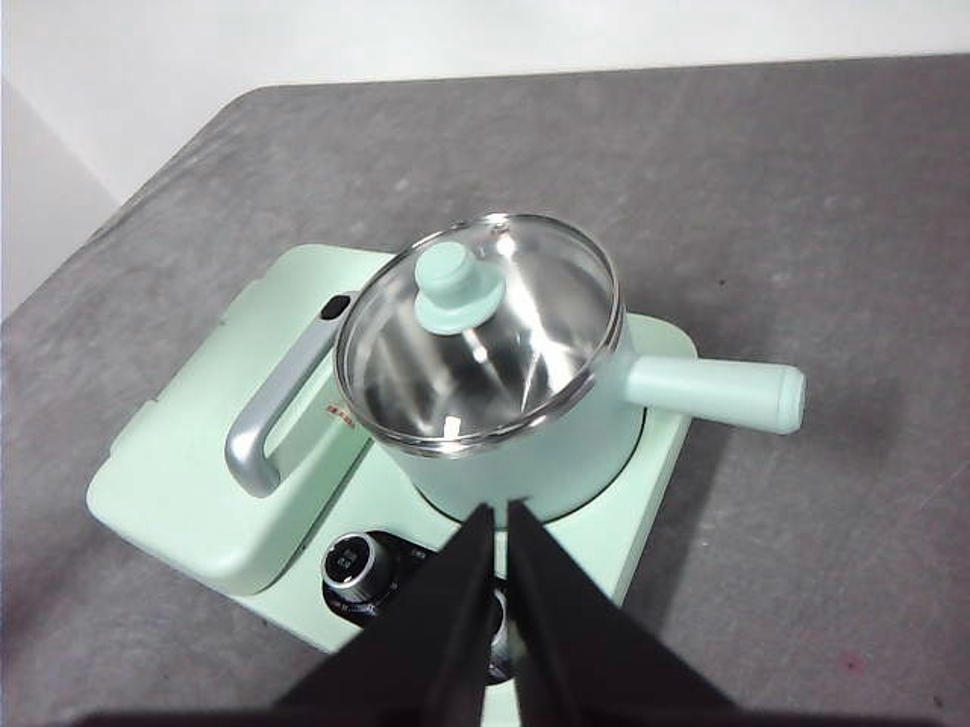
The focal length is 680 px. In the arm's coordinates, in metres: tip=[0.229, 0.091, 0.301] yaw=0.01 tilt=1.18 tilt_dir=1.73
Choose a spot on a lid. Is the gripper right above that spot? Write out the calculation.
Lid: pixel (482, 327)
Going straight down, the gripper lands: below the image
Error right in the image ≈ -0.048 m
Error up in the image ≈ 0.187 m
Image right, in the arm's axes = (cos(yaw), sin(yaw)) = (cos(0.01), sin(0.01)) = (1.000, 0.010)
Image up, in the arm's axes = (-sin(yaw), cos(yaw)) = (-0.010, 1.000)
Move = error right × image right + error up × image up = -0.048 × (1.000, 0.010) + 0.187 × (-0.010, 1.000) = (-0.050, 0.187) m
Goal = tip + move = (0.229, 0.091) + (-0.050, 0.187) = (0.179, 0.278) m
Distance to move = √((-0.050)² + 0.187²) = 0.194 m
Lined up (within 0.02 m)? 0.194 ≥ 0.02, so no
